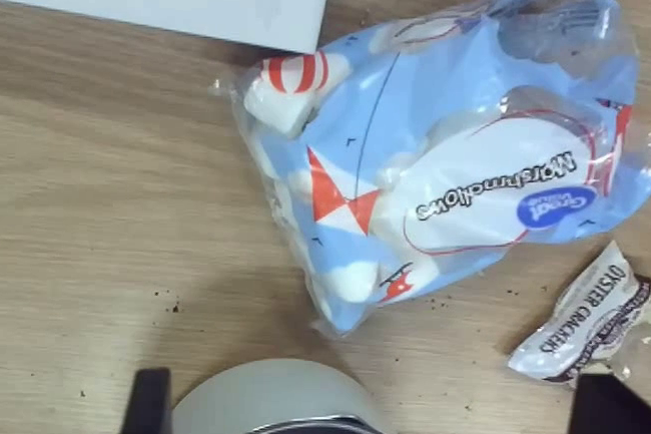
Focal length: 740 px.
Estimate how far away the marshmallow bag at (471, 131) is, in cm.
34.3
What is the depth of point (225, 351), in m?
0.458
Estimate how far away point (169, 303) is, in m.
0.439
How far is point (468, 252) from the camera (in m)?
0.387
